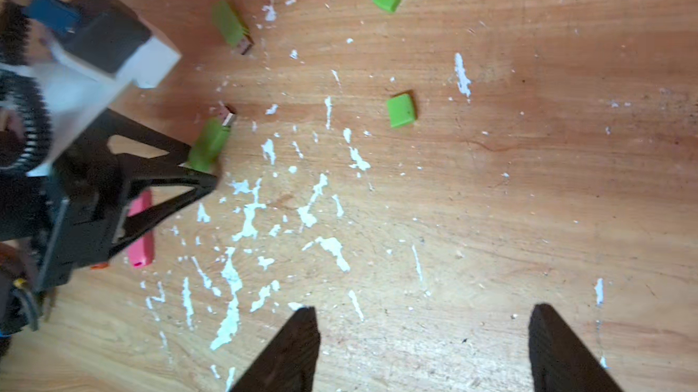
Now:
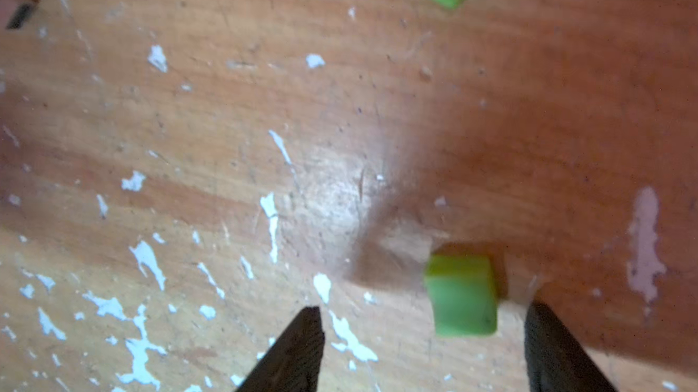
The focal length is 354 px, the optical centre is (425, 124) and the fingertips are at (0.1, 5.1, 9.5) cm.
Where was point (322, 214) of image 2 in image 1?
[348, 99]
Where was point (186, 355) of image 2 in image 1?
[276, 204]
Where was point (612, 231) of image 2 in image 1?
[450, 72]
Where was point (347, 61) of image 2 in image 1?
[360, 38]
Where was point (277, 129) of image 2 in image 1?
[334, 68]
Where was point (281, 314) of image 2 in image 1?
[327, 156]
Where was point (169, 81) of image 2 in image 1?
[296, 62]
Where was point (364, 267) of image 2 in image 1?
[364, 118]
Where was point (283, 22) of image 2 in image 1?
[340, 30]
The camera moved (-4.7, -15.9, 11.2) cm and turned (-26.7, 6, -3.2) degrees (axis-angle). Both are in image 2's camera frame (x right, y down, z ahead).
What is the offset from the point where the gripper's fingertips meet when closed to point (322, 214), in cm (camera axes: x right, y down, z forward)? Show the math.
In image 1: (348, 99)
Lens distortion: small
With the camera's turn undone = (348, 99) rotated by (26.7, -6, 3.2) degrees = (298, -98)
Parallax in y = -98 - 214 = -312 px
Pixels from centre = -98 - 124 = -222 px
Depth = (focal length × move down - pixels from centre × move ahead) / parallax = (354 × (-15.9) - (-222) × 11.2) / (-312) = (-5628.6 - (-2486.4)) / (-312) = -3142.2 / (-312) = 10.1 cm
Right of the camera ≈ -2.9 cm
Down from the camera ≈ 2.4 cm
From the fingertips = (right, down, depth) - fingertips = (-2.9, 2.4, 10.1) - (0.1, 5.1, 9.5) = (-3.0, -2.7, 0.6) cm
Would the fingertips close on that exact spot? no
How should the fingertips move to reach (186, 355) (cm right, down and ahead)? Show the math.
In image 1: (276, 204)
Lens distortion: small
With the camera's turn undone = (276, 204) rotated by (26.7, -6, 3.2) degrees = (228, 25)
Parallax in y = 25 - 355 = -330 px
Pixels from centre = 25 - 124 = -99 px
Depth = (focal length × move down - pixels from centre × move ahead) / parallax = (354 × (-15.9) - (-99) × 11.2) / (-330) = (-5628.6 - (-1108.8)) / (-330) = -4519.8 / (-330) = 13.7 cm
Right of the camera ≈ -9.3 cm
Down from the camera ≈ 8.4 cm
From the fingertips = (right, down, depth) - fingertips = (-9.3, 8.4, 13.7) - (0.1, 5.1, 9.5) = (-9.4, 3.3, 4.2) cm
Would the fingertips close on that exact spot? no
